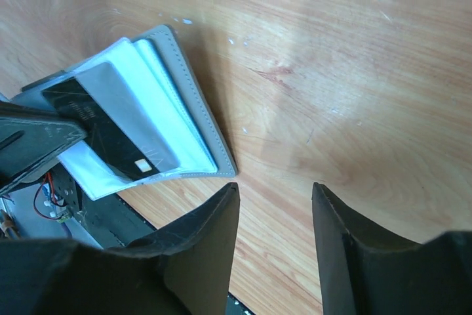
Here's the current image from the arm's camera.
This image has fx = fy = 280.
Prompt: If the gripper moves 2 in in the direction it points, is it still short of the black card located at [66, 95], or not? (yes/no)
Response: Yes.

Prompt: How far left or right of the fingertips is the black card, in inches? Tell me briefly.
Response: From here, 5.2 in to the left.

